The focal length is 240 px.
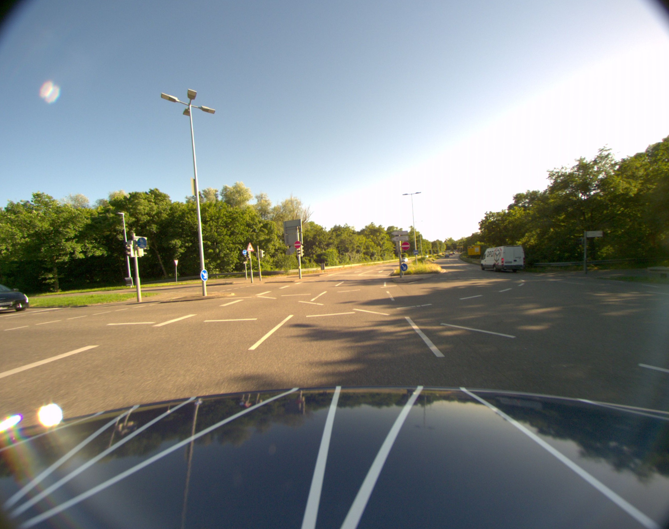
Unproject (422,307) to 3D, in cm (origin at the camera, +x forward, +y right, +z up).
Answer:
(863, 318, -153)

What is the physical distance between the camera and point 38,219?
25.9 m

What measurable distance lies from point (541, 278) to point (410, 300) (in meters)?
12.5

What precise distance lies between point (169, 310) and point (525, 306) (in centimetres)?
1339

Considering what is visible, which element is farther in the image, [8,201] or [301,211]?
[301,211]

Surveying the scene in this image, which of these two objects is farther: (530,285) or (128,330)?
(530,285)

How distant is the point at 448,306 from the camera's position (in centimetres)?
847

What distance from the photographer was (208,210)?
3356cm

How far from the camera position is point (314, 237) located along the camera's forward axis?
183ft

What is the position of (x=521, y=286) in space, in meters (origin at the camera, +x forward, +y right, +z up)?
(12.53, 9.83, -1.13)

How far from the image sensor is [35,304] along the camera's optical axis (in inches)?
565

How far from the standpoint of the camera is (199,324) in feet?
24.0

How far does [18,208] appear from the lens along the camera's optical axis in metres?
24.9

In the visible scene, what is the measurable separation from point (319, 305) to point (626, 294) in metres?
11.8

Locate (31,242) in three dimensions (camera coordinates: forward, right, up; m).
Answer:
(26.60, -32.58, 2.39)

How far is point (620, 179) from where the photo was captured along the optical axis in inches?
828

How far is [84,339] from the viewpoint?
6240mm

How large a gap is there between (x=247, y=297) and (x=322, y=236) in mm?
44708

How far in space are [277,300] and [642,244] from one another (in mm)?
37002

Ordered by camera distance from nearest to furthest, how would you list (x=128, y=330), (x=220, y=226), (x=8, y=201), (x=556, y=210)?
(x=128, y=330)
(x=556, y=210)
(x=8, y=201)
(x=220, y=226)

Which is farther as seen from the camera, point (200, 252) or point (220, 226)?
point (220, 226)

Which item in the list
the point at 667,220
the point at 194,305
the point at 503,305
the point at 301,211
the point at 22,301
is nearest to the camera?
the point at 503,305

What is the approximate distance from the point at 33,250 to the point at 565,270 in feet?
189
